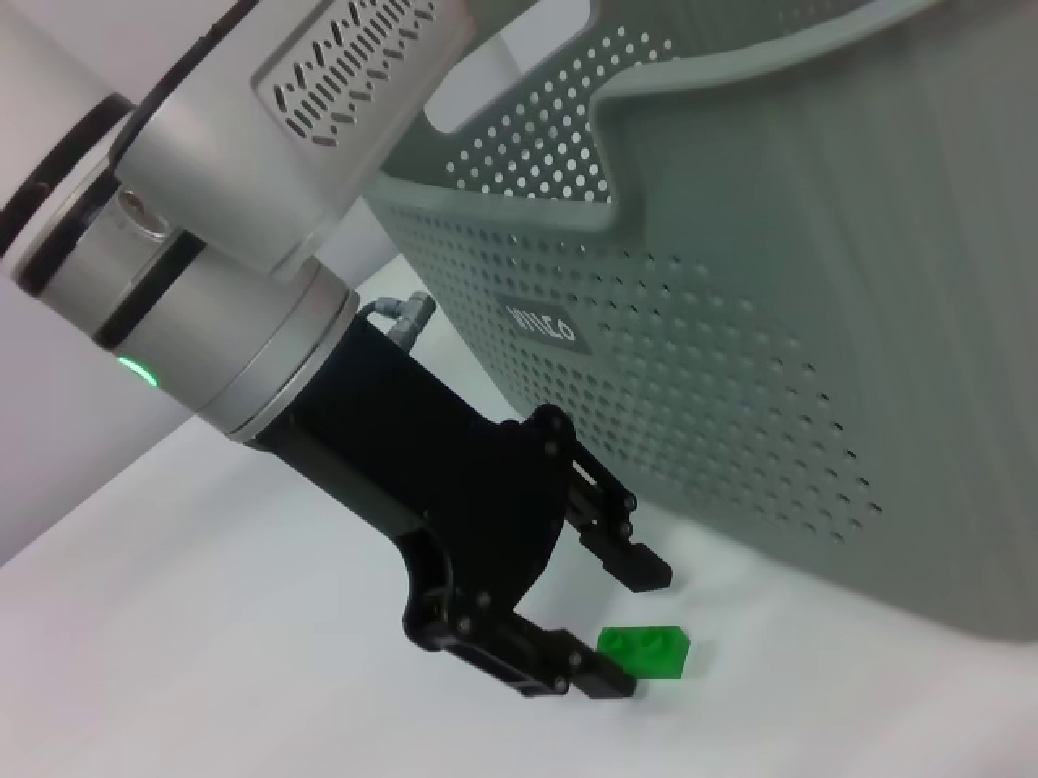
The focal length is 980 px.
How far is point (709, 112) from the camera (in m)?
0.194
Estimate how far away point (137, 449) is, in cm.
78.1
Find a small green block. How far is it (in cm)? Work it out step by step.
Location: (649, 654)
Edge pixels: (643, 626), (643, 678)
Size in the image = 678 − 626 = 52 px
Actual size ≈ 1.7 cm
Depth = focal length × actual size / size in the image = 980 × 1.7 / 52 = 32.0 cm
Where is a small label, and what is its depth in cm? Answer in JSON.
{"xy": [545, 323], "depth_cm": 34.5}
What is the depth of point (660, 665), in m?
0.331
